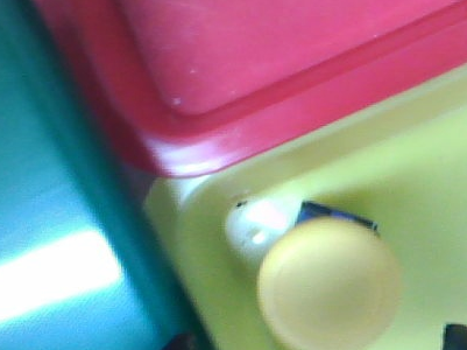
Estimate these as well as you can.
If the robot shifts sideways to the camera's right, does it go away from or toward the yellow button @ column 328, row 278?
(a) toward (b) away from
a
Suppose the yellow button @ column 328, row 278 gets bumped rightward in the photo. Does that move it toward the centre?
(a) yes (b) no
b
